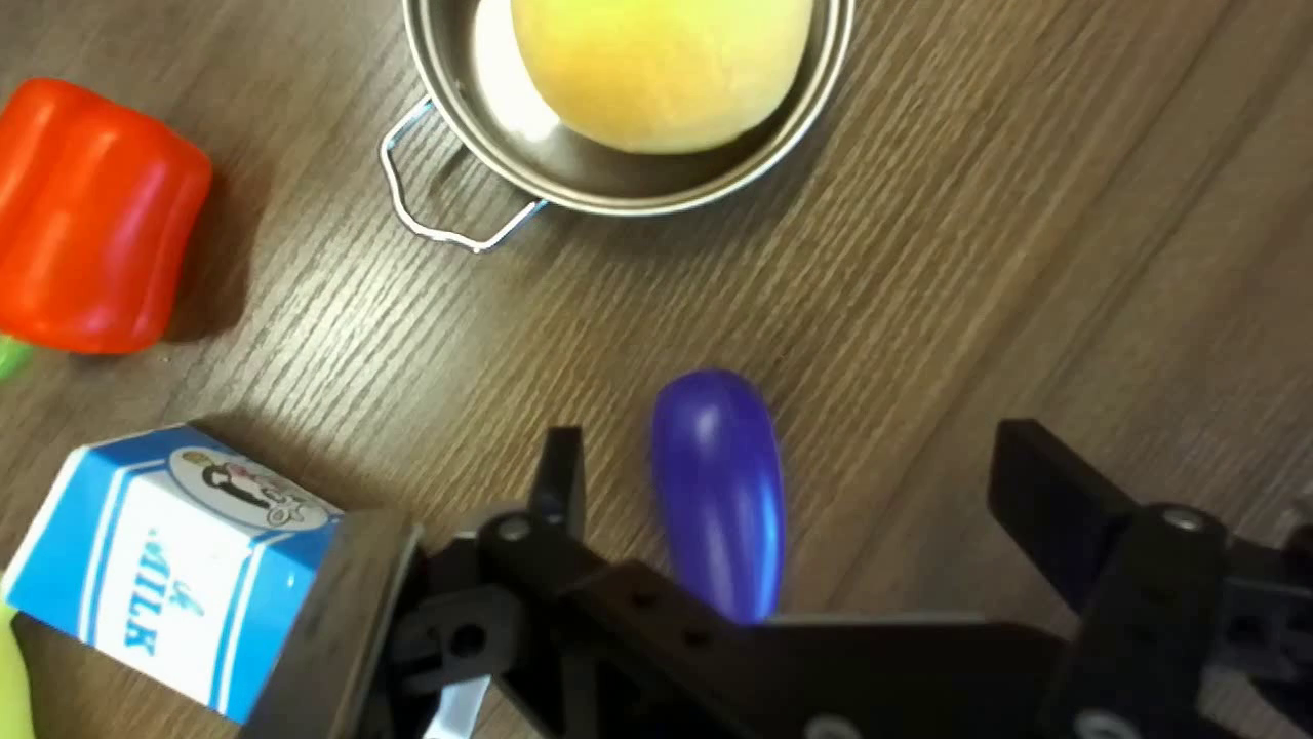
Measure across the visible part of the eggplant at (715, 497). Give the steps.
True size ≈ 3.4 cm
Edge pixels: (655, 504), (783, 490)
Apparent size = √((783 − 655)² + (504 − 490)²) = 129 px
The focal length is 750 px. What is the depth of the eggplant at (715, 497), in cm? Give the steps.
Distance from the camera = focal length × true size ÷ apparent size = 750 × 3.4 ÷ 129 = 19.8 cm
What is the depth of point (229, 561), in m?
0.17
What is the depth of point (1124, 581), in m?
0.09
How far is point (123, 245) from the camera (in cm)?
17.1
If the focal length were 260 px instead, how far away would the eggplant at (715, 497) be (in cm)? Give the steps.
Distance from the camera = focal length × true size ÷ apparent size = 260 × 3.4 ÷ 129 = 6.9 cm
